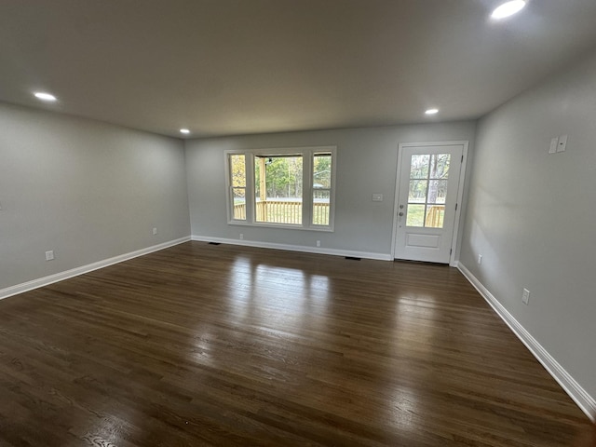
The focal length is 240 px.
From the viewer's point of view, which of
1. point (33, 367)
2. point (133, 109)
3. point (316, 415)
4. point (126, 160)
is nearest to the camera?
point (316, 415)

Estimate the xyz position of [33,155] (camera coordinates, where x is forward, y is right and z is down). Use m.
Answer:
(3.15, -3.44, -0.89)

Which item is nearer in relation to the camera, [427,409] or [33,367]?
[427,409]

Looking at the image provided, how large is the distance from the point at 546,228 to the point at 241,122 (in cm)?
392

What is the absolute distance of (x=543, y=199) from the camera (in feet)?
6.86

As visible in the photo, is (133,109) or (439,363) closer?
(439,363)

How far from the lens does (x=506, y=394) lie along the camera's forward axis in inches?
64.9

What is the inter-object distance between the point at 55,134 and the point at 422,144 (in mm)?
5461

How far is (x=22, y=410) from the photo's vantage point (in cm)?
151

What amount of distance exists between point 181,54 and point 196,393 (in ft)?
8.05

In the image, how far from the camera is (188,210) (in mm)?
5812

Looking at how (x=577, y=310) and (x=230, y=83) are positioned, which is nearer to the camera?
(x=577, y=310)

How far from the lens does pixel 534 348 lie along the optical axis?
2064 millimetres

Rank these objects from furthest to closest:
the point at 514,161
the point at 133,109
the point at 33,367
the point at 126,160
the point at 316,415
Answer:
the point at 126,160, the point at 133,109, the point at 514,161, the point at 33,367, the point at 316,415

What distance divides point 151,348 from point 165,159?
4.14 metres

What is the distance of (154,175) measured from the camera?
4.84m

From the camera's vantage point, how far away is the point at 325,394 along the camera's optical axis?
1.64 m

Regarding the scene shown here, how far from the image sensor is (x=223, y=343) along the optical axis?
216 cm

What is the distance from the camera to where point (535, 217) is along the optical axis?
218 cm

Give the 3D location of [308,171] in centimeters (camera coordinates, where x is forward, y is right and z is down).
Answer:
(472, 21, -101)

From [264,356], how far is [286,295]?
1.09 m

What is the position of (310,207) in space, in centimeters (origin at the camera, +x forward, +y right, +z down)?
(484, 25, -33)

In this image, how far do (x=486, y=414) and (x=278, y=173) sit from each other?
6762 millimetres
